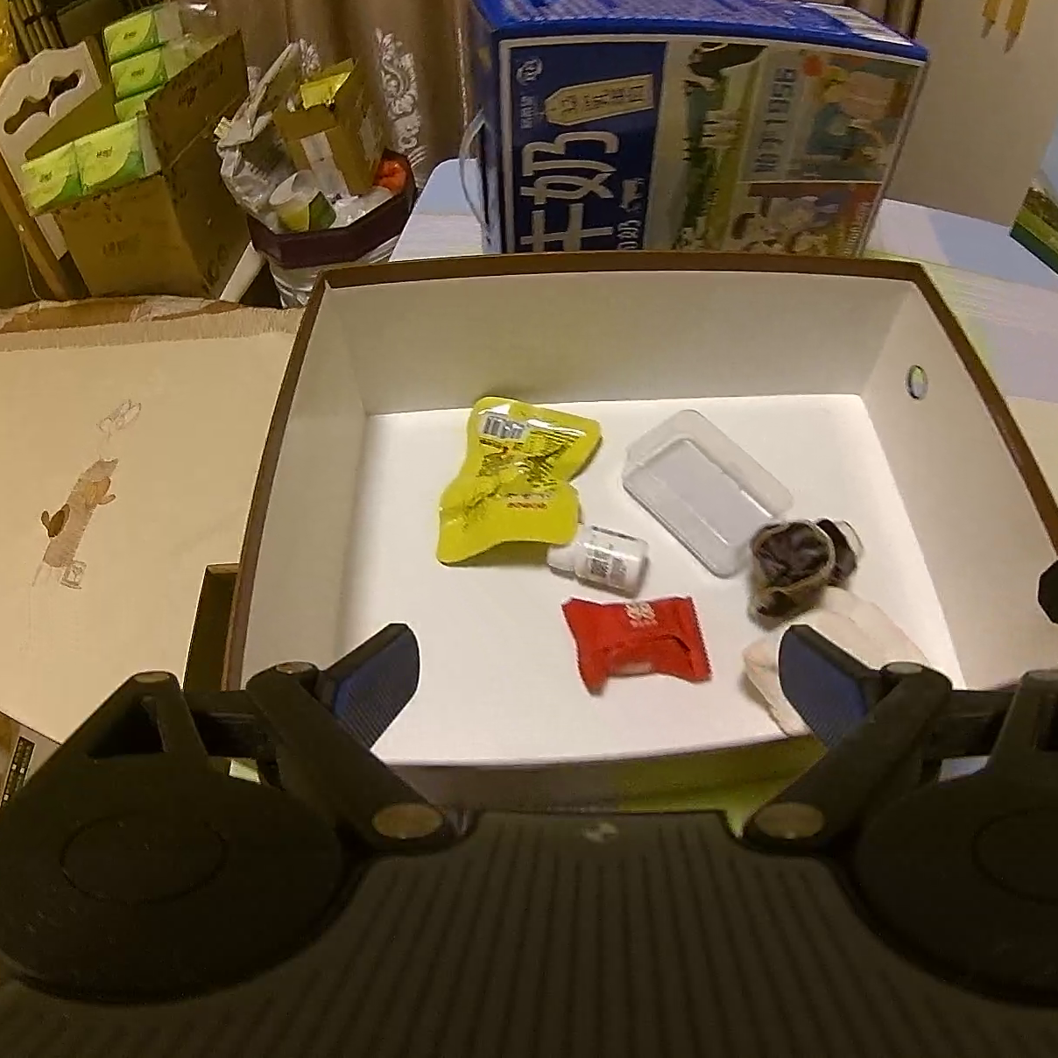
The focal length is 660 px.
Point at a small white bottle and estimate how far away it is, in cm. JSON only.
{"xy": [603, 557], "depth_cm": 32.8}
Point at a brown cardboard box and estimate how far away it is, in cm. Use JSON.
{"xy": [335, 143], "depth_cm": 87.8}
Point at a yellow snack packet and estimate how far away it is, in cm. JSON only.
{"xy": [511, 490], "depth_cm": 35.5}
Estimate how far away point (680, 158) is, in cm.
35.9
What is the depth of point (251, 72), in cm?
118.7
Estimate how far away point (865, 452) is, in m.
0.408
